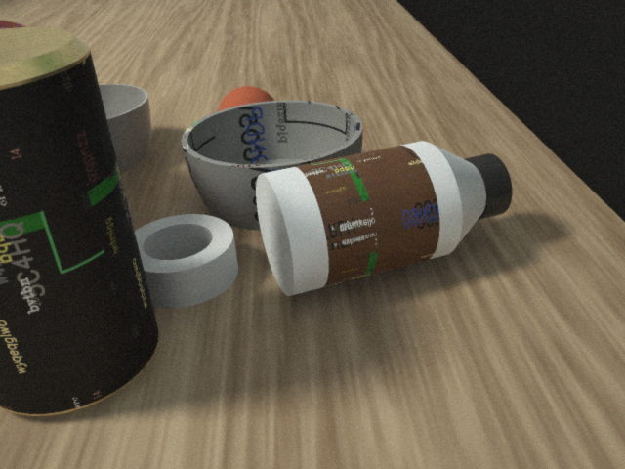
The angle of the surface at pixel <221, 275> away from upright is 0°.
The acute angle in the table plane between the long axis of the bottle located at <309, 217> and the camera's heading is 72°.
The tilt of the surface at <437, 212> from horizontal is 72°.
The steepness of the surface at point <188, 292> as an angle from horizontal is 90°.
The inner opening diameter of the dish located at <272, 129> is 9 cm.
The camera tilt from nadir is 59°.
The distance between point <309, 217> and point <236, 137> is 16 cm.
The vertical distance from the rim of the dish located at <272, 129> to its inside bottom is 4 cm.
